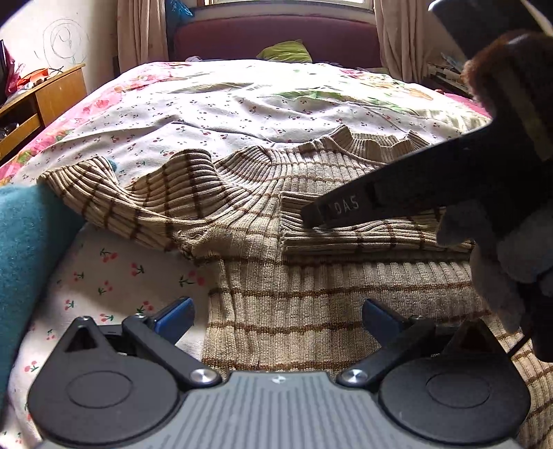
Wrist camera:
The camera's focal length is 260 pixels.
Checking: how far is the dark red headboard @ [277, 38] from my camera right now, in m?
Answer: 1.509
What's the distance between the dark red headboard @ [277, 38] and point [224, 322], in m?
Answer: 2.077
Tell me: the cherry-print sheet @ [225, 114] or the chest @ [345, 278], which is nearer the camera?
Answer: chest
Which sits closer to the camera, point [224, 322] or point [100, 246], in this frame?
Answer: point [224, 322]
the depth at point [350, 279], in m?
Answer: 0.180
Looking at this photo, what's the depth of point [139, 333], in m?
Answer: 0.077
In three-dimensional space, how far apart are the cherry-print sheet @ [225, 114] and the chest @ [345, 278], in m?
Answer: 0.348
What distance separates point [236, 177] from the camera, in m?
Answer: 0.265
